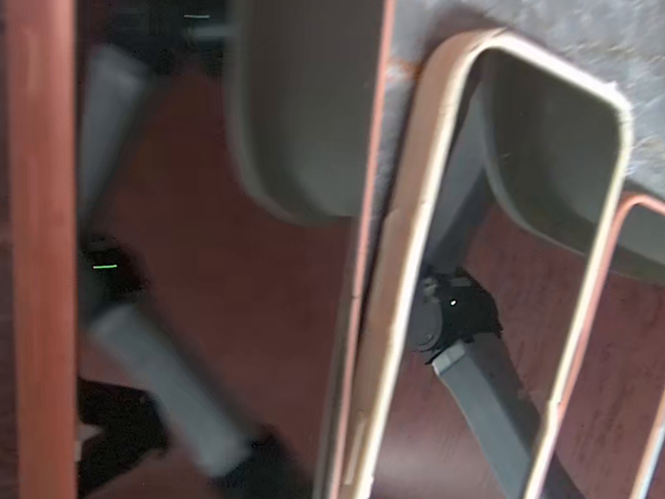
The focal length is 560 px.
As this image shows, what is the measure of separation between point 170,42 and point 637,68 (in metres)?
0.152

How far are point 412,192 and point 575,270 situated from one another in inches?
2.69

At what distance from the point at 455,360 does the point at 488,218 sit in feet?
0.113

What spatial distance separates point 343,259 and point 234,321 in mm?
28

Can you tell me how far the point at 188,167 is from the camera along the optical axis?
0.096 meters

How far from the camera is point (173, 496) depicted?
101mm

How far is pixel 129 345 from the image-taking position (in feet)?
0.305

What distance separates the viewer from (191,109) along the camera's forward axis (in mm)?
95

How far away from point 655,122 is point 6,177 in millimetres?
194

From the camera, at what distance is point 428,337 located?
0.459 feet

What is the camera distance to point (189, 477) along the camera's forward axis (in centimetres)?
10.3

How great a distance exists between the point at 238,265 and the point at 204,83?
0.031 meters

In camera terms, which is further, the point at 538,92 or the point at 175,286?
the point at 538,92

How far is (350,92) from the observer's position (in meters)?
0.115

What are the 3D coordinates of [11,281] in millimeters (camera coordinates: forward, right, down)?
(89, -54, 5)

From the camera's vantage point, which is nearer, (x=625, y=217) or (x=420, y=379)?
(x=420, y=379)

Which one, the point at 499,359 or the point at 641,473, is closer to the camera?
the point at 499,359

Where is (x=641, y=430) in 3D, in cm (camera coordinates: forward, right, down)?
(21.9, 11.4, 6.4)

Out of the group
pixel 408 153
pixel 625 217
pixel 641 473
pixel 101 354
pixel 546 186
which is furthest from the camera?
pixel 641 473

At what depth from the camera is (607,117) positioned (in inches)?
6.37

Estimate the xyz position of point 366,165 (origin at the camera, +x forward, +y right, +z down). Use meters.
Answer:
(0.121, 0.006, -0.016)

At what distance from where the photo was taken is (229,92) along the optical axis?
9.9 cm

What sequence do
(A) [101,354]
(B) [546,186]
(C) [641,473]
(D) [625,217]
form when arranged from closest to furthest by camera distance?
(A) [101,354]
(B) [546,186]
(D) [625,217]
(C) [641,473]
